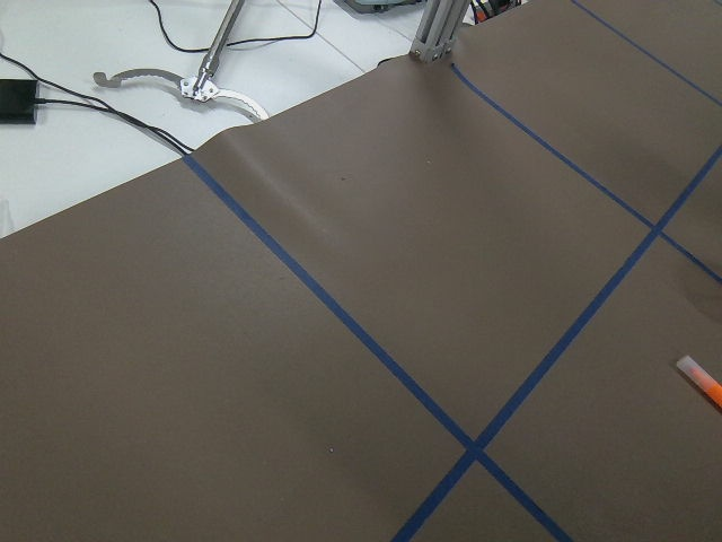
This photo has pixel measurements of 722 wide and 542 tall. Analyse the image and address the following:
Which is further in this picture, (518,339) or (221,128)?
(221,128)

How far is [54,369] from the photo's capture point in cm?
40.1

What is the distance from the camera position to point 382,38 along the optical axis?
3.037ft

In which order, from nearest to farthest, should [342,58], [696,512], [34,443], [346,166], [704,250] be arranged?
[34,443] < [696,512] < [346,166] < [704,250] < [342,58]

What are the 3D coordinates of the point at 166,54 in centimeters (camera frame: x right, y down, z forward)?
(-28.9, -32.4, 77.5)

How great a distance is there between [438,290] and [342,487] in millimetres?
213

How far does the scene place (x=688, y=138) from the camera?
0.791 metres

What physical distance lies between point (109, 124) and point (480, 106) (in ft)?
1.600

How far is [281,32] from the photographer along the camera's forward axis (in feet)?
2.852

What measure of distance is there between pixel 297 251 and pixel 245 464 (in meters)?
0.204

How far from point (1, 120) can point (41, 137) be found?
0.050 metres

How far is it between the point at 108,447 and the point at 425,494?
24.3 cm

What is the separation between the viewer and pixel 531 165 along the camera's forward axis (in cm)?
66.8

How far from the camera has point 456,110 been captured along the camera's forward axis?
2.270 ft

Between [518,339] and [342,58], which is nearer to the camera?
[518,339]

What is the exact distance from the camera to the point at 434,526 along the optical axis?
40.4 cm

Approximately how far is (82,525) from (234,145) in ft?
1.242

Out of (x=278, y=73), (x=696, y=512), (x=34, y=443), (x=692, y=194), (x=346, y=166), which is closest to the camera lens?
(x=34, y=443)

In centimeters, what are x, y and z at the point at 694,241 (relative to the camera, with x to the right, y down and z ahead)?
(42.3, -4.1, 66.3)

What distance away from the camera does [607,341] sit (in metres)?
0.542

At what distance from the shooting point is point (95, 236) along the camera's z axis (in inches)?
18.46

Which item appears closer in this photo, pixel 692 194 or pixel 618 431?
pixel 618 431

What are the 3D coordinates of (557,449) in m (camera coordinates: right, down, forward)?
(0.174, 0.157, 0.463)
